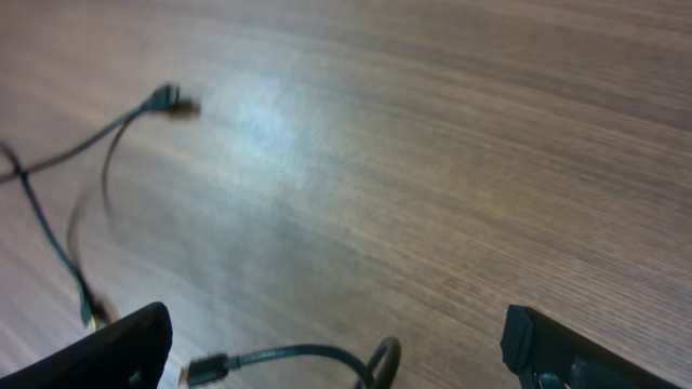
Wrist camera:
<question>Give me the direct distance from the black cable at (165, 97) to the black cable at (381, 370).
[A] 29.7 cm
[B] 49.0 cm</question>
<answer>[A] 29.7 cm</answer>
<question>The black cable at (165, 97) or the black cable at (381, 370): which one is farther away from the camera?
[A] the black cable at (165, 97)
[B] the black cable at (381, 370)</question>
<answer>[A] the black cable at (165, 97)</answer>
